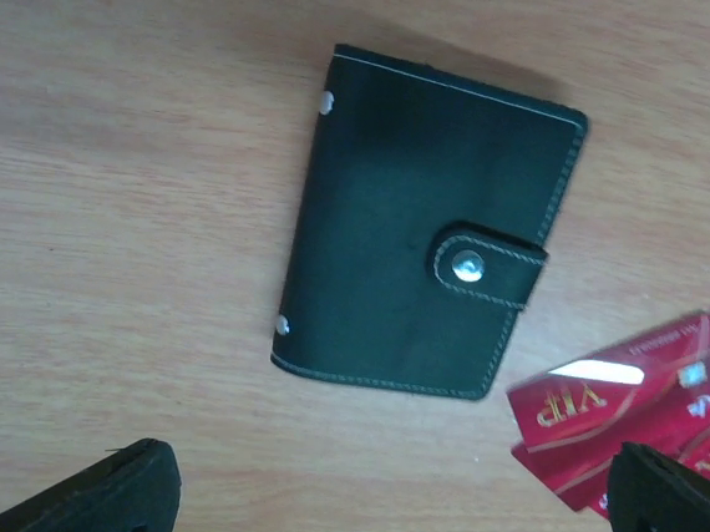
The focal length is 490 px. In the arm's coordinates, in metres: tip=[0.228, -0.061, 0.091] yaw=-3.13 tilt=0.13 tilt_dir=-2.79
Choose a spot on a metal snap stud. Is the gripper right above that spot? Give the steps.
Metal snap stud: pixel (466, 264)
Where the gripper would land: (368, 311)
Offset right in the picture ≈ 0.031 m
Offset up in the picture ≈ 0.017 m
Picture right, in the arm's axes = (cos(yaw), sin(yaw)) = (cos(-3.13), sin(-3.13)) = (-1.000, -0.012)
Picture up, in the arm's axes = (-sin(yaw), cos(yaw)) = (0.012, -1.000)
Move = offset right × picture right + offset up × picture up = 0.031 × (-1.000, -0.012) + 0.017 × (0.012, -1.000) = (-0.031, -0.017) m
Target = tip + move = (0.228, -0.061) + (-0.031, -0.017) = (0.197, -0.078) m
Length of the move = √((-0.031)² + (-0.017)²) = 0.035 m
Lined up (within 0.02 m)? 0.035 ≥ 0.02, so no
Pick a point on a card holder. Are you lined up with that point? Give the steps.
Card holder: pixel (439, 171)
Where the gripper would land: (368, 311)
Offset right in the picture ≈ 0.022 m
Offset up in the picture ≈ 0.045 m
Picture right, in the arm's axes = (cos(yaw), sin(yaw)) = (cos(-3.13), sin(-3.13)) = (-1.000, -0.012)
Picture up, in the arm's axes = (-sin(yaw), cos(yaw)) = (0.012, -1.000)
Move = offset right × picture right + offset up × picture up = 0.022 × (-1.000, -0.012) + 0.045 × (0.012, -1.000) = (-0.021, -0.045) m
Target = tip + move = (0.228, -0.061) + (-0.021, -0.045) = (0.207, -0.106) m
Length of the move = √((-0.021)² + (-0.045)²) = 0.050 m
Lined up (within 0.02 m)? 0.050 ≥ 0.02, so no
